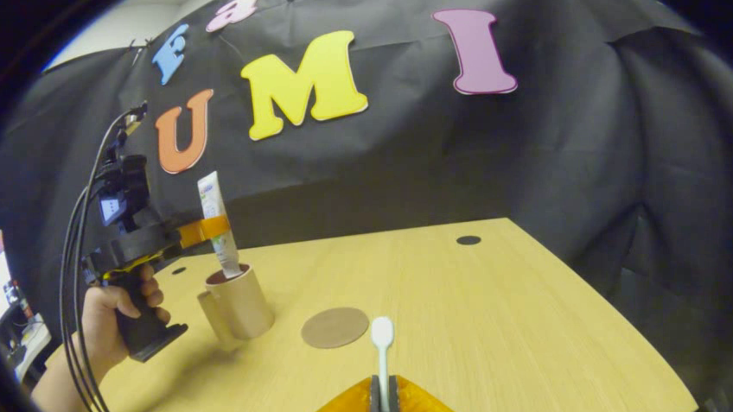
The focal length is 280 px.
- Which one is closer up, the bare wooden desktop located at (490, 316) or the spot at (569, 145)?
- The bare wooden desktop located at (490, 316).
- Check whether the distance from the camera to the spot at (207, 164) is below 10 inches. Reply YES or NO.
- NO.
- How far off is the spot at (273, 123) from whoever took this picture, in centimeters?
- About 77.0 centimeters.
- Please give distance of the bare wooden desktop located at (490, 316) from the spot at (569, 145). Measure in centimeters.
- About 54.7 centimeters.
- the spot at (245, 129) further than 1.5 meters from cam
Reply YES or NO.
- NO.
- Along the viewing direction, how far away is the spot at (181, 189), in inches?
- About 35.7 inches.
